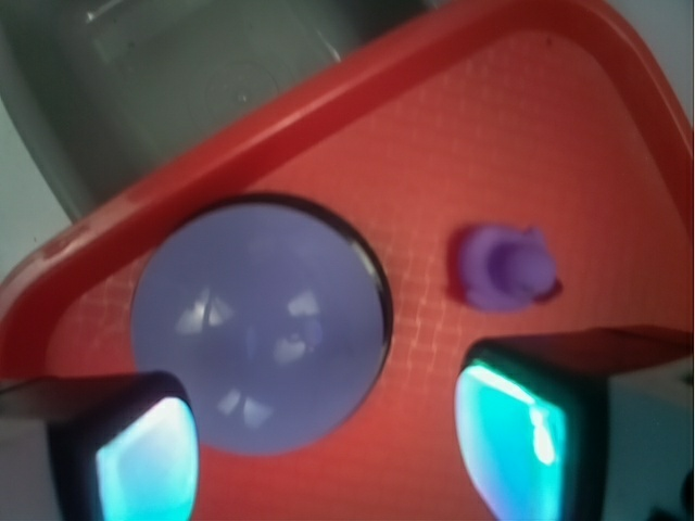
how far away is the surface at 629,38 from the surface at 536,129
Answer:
Best guess: 5.6 cm.
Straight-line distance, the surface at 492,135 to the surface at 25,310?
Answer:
That's roughly 18.1 cm.
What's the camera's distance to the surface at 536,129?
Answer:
Depth: 13.9 cm.
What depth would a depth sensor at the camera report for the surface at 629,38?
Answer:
It's about 12.9 cm away.
